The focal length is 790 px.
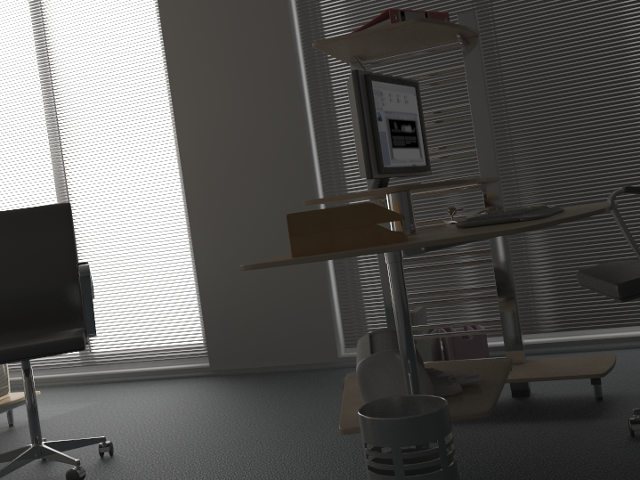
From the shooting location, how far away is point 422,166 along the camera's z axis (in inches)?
119

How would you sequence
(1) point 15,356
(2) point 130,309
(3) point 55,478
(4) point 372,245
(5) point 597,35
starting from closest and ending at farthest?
(4) point 372,245 → (1) point 15,356 → (3) point 55,478 → (5) point 597,35 → (2) point 130,309

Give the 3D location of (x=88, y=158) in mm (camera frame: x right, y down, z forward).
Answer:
(-1456, -510, 4883)

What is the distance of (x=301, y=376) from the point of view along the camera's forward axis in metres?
4.26

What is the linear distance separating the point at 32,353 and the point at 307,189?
80.0 inches

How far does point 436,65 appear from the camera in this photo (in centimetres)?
417

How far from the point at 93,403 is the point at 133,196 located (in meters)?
1.29

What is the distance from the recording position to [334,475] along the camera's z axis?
2.56 m

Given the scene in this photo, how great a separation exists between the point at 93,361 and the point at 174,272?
85cm

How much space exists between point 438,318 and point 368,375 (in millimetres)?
2160

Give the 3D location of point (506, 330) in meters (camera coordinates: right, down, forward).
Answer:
(0.75, 0.36, 3.24)

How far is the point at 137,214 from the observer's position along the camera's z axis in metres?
4.94

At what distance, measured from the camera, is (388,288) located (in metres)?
3.38

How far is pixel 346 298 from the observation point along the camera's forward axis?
4416 millimetres

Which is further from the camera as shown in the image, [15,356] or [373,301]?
[373,301]

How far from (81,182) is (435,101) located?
2.36 m

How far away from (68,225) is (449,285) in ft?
6.59

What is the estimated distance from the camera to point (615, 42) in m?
3.90

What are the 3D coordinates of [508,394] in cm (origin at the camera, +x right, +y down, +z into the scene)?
(77, 63, 330)

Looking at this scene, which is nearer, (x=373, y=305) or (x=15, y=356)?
(x=15, y=356)

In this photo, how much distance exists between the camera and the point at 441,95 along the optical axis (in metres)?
4.17

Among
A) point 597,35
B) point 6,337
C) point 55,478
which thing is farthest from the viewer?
point 597,35

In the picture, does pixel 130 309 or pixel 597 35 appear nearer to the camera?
pixel 597 35
